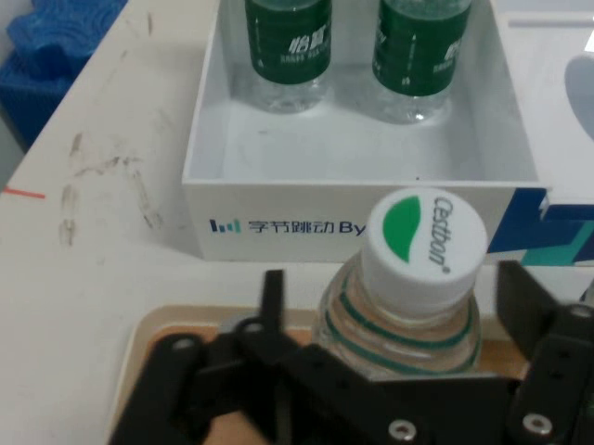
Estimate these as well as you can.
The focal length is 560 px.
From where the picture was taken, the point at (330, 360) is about 12 cm away.
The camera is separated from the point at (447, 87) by 41 cm.
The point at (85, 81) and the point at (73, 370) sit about 26 cm from each other.
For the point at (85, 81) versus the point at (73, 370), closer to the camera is the point at (73, 370).
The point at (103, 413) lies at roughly 31 cm from the camera.
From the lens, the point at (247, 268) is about 36 cm away.
